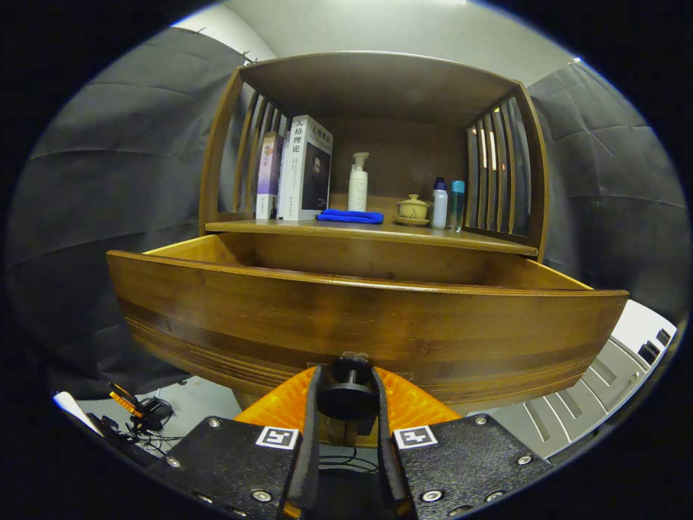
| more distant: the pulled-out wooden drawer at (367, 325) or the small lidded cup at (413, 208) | the small lidded cup |
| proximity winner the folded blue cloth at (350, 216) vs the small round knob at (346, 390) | the small round knob |
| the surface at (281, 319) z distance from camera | 145 mm |
